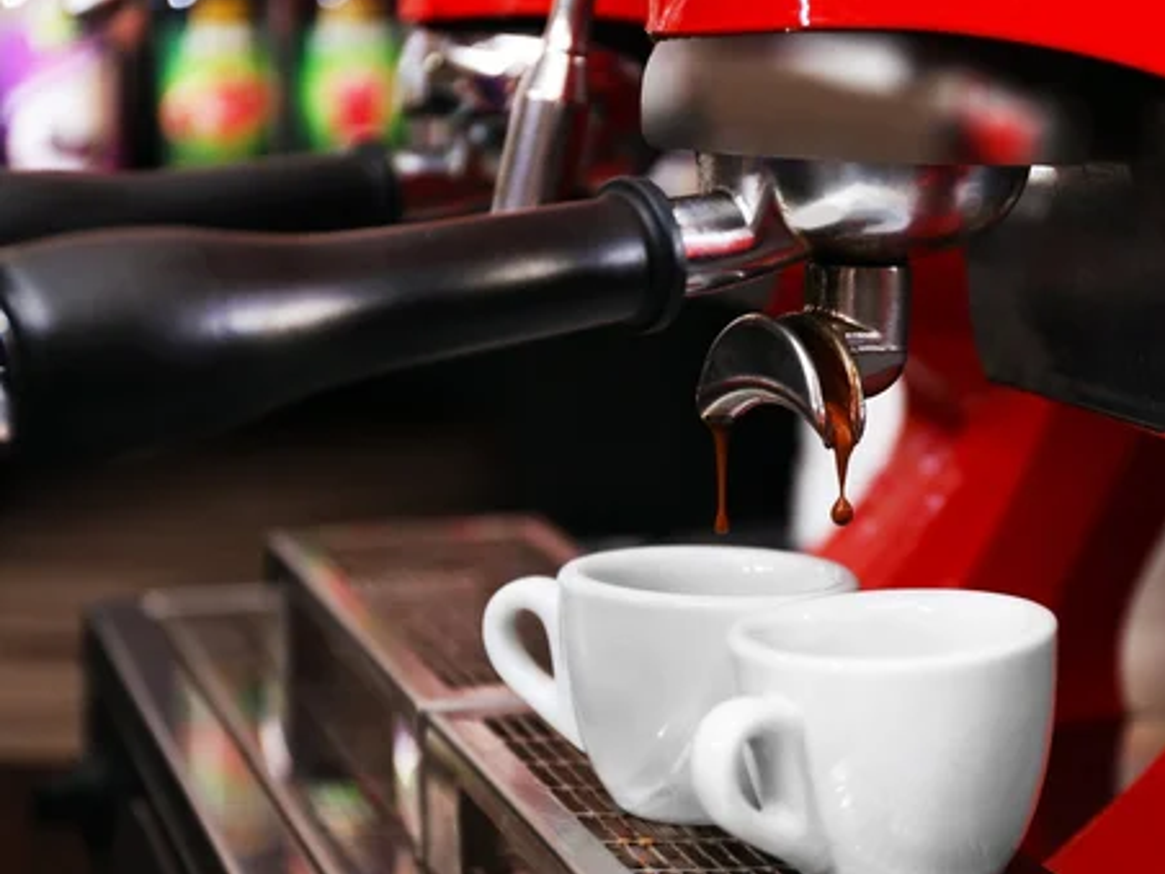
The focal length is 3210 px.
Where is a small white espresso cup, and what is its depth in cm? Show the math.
Pixel: (643, 653)
Endpoints: (547, 720), (797, 553)
Apparent size = sqrt((797 - 547)^2 + (720 - 553)^2) = 301 px
Real size: about 6.7 cm
Depth = focal length * real size / apparent size = 3210 * 6.7 / 301 = 71.5 cm
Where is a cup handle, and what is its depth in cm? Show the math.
Pixel: (521, 658)
Endpoints: (511, 583), (581, 751)
Apparent size = sqrt((581 - 511)^2 + (751 - 583)^2) = 182 px
Real size: about 4.3 cm
Depth = focal length * real size / apparent size = 3210 * 4.3 / 182 = 75.8 cm
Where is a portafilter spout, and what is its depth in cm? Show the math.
Pixel: (784, 372)
Endpoints: (704, 362), (862, 385)
Apparent size = sqrt((862 - 704)^2 + (385 - 362)^2) = 160 px
Real size: about 3.4 cm
Depth = focal length * real size / apparent size = 3210 * 3.4 / 160 = 68.2 cm
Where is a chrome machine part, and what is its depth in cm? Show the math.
Pixel: (854, 101)
Endpoints: (648, 86), (1081, 117)
Apparent size = sqrt((1081 - 648)^2 + (117 - 86)^2) = 434 px
Real size: about 8.8 cm
Depth = focal length * real size / apparent size = 3210 * 8.8 / 434 = 65.1 cm
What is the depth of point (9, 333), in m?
0.58
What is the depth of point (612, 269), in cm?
64.5
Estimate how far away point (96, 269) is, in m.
0.59
